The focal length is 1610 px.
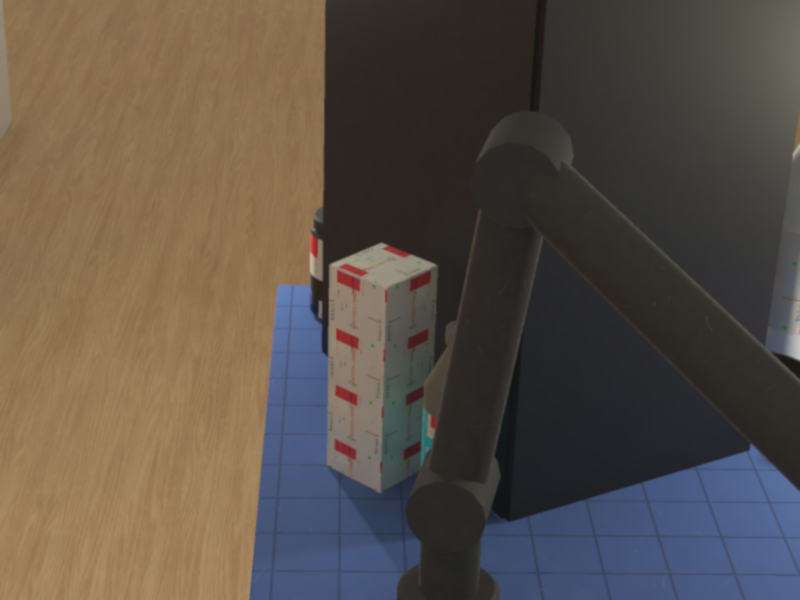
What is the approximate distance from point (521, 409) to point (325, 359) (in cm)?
35.6

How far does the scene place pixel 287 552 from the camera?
1.346 m

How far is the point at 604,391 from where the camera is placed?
1.390 metres

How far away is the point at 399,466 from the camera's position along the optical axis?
1.440 meters

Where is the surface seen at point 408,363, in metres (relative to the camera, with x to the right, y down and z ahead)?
(0.007, 0.055, 1.400)

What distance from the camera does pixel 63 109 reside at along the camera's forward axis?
13.803 feet

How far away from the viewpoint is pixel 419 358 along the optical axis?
1.410 metres

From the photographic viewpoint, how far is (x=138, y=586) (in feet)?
7.721

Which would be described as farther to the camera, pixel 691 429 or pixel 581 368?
pixel 691 429

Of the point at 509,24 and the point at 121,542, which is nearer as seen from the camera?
the point at 509,24

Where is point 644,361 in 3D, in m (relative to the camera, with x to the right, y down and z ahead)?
(0.213, 0.054, 1.400)

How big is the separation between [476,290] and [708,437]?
0.451 metres

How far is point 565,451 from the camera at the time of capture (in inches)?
54.96

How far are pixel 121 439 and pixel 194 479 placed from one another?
18.2 centimetres

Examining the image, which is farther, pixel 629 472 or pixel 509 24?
pixel 629 472

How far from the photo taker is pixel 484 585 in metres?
1.254

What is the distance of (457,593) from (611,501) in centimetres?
25.3
